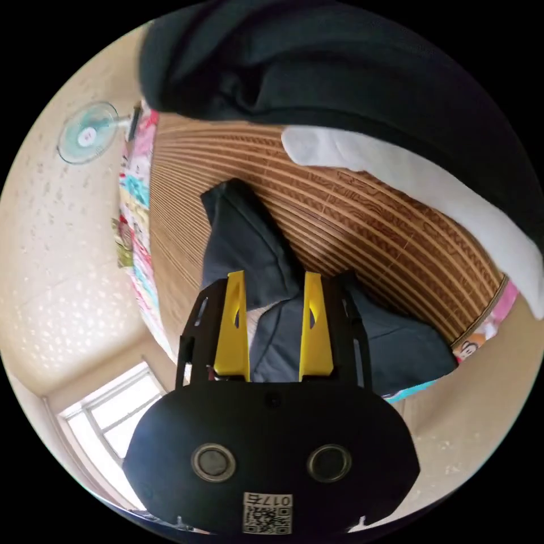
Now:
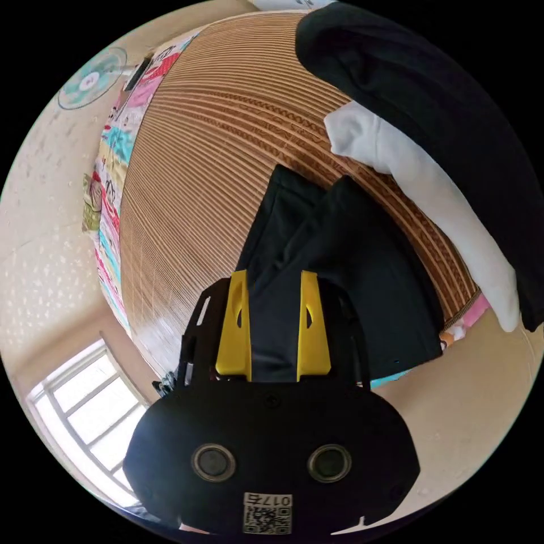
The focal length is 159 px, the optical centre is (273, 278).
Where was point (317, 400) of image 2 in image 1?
on the gripper
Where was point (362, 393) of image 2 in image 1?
on the gripper
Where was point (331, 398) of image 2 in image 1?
on the gripper
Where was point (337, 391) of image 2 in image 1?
on the gripper
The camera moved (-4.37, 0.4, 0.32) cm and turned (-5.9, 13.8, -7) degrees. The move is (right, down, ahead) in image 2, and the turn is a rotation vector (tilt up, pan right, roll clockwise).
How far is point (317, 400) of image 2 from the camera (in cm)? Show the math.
In image 1: it moves with the camera, so can't triangulate
Depth ~ 4.4 cm
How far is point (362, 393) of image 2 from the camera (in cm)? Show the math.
In image 1: it moves with the camera, so can't triangulate
Depth ~ 4.4 cm
